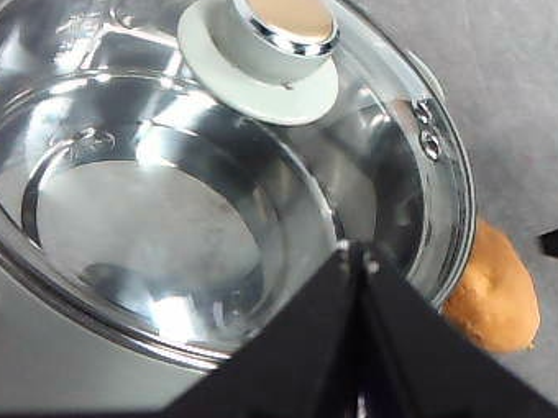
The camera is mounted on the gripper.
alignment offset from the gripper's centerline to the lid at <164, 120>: left: 10.4 cm; down: 7.1 cm
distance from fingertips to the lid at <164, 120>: 29.2 cm
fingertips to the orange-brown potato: 30.8 cm
